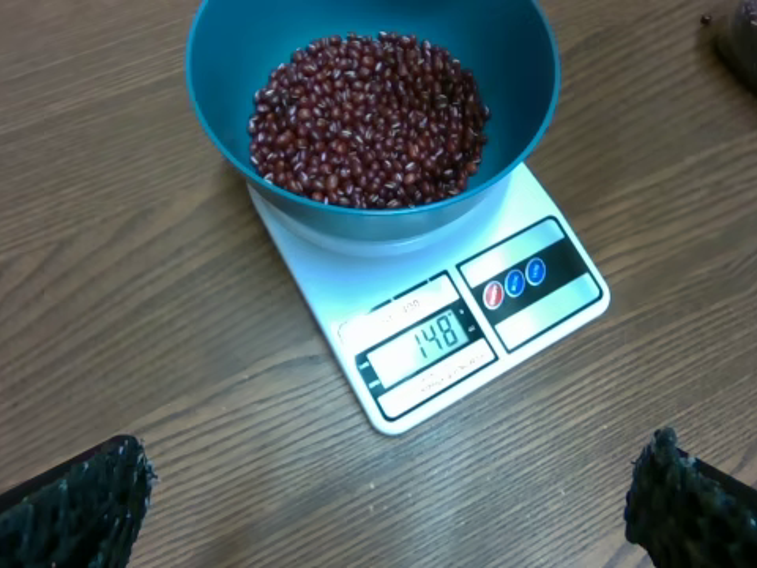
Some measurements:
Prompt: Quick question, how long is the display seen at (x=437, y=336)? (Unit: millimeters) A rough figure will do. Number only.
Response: 50

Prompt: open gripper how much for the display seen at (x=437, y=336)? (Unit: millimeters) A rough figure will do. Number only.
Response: 21

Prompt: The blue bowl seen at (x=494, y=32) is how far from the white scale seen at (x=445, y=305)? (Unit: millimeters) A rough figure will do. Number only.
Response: 147

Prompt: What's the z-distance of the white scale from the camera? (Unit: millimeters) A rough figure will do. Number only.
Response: 274

